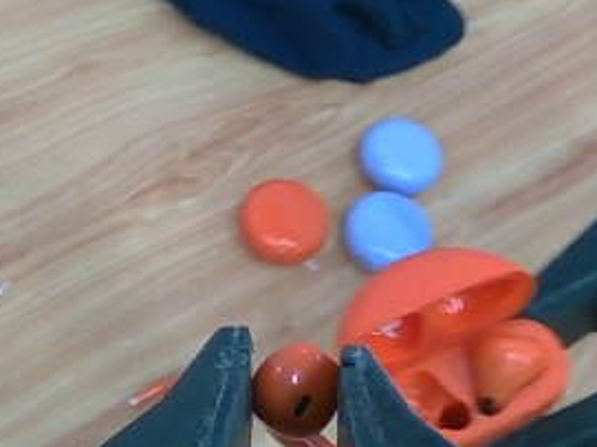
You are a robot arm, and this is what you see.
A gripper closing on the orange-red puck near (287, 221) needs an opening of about 4.8 cm.
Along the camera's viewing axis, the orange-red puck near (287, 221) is 45.9 cm out.
